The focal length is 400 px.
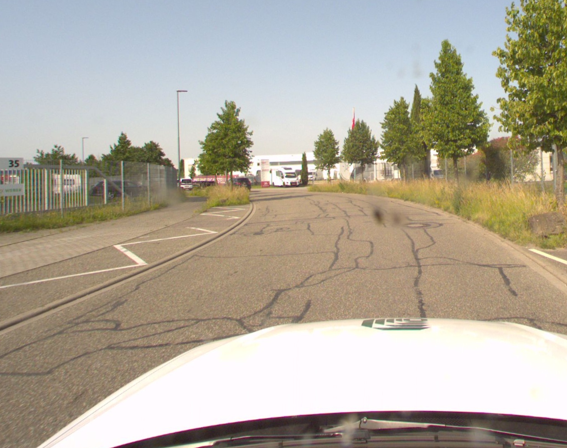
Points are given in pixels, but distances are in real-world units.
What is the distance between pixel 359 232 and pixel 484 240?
122 inches

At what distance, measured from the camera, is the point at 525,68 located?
7480 mm

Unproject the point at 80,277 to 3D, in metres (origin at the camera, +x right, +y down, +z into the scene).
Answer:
(-3.04, 0.76, 7.62)

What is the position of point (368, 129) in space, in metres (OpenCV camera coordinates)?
(6.50, -7.07, 30.04)

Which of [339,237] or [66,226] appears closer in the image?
[339,237]

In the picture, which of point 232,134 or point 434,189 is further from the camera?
point 232,134

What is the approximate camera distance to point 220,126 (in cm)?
2454

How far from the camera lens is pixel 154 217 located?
55.4 feet

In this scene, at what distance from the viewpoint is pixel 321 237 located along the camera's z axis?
959cm

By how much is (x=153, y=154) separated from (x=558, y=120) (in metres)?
44.7

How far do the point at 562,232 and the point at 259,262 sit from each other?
5.70m

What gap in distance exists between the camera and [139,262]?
8526 millimetres

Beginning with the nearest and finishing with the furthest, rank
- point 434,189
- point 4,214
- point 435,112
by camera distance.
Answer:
point 435,112, point 4,214, point 434,189

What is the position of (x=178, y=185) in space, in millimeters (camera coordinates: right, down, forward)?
(-7326, -2993, 32925)

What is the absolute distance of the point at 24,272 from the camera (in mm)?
8271

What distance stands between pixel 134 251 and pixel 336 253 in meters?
4.37

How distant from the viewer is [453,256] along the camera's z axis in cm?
664

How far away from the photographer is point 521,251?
21.1 ft

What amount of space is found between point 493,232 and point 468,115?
7.46m

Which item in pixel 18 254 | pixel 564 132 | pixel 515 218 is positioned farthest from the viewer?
pixel 18 254

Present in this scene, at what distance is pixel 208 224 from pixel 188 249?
4.16m

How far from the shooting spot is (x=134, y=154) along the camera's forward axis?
5373 cm

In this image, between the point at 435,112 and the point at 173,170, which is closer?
the point at 435,112
